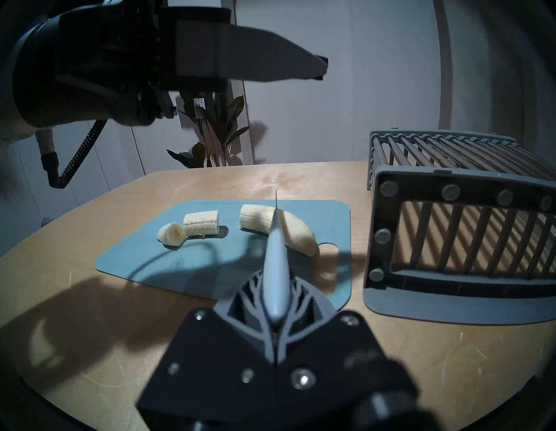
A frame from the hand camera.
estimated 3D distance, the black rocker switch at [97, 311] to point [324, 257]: Black rocker switch not found.
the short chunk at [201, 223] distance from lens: 23 cm.
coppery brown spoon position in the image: Not in frame.
